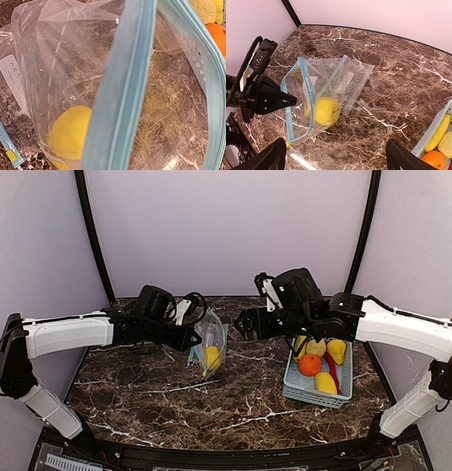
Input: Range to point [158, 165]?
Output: 26.8 centimetres
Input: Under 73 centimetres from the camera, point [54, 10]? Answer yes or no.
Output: yes
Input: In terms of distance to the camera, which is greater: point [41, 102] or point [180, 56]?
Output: point [180, 56]
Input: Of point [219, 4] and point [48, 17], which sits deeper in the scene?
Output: point [219, 4]
